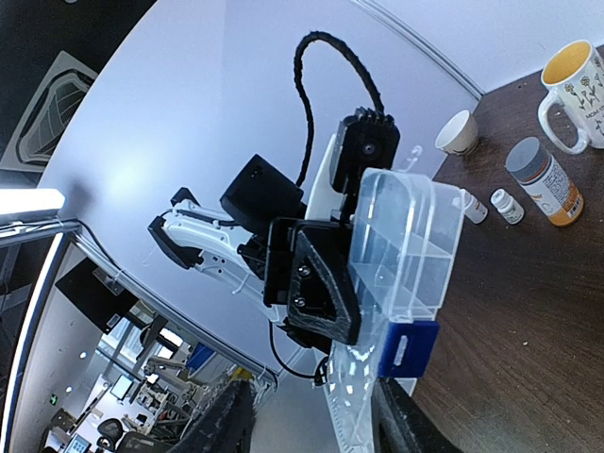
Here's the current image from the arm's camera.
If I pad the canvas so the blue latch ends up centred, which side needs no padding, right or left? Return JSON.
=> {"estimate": "left"}
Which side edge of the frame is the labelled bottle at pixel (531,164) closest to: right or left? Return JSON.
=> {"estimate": "right"}
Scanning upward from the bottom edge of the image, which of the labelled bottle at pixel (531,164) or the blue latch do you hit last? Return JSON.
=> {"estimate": "the labelled bottle"}
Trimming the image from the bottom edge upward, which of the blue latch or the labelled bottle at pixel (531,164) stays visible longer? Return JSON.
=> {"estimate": "the labelled bottle"}
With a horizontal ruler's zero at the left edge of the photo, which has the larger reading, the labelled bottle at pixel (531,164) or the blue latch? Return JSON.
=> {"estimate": "the labelled bottle"}
